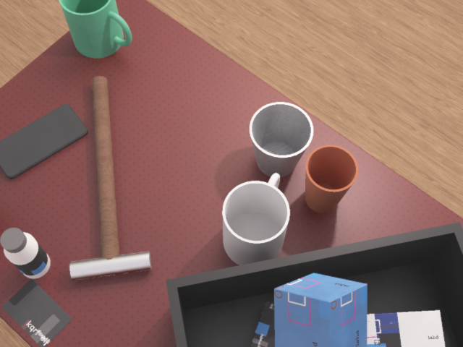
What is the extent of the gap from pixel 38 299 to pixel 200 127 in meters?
0.35

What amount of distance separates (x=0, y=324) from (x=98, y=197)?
88.8 cm

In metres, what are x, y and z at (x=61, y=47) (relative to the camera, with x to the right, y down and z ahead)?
(-0.289, -0.215, 1.056)

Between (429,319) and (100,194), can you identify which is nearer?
(429,319)

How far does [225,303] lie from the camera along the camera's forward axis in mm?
862

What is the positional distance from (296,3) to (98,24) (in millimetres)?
1266

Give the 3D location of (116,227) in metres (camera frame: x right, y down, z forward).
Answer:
(-0.166, 0.078, 0.894)

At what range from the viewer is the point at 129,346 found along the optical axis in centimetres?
83.9

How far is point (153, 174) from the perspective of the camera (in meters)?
0.95

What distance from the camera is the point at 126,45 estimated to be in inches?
40.09

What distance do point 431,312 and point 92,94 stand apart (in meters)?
0.62

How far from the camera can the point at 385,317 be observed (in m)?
0.72

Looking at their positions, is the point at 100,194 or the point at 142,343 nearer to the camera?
the point at 142,343

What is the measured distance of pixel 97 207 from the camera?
92.7 cm

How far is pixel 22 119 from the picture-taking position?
0.99 metres

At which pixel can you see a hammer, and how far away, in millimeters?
(106, 202), 904 millimeters

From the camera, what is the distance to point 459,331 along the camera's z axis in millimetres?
825

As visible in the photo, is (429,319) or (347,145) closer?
(429,319)
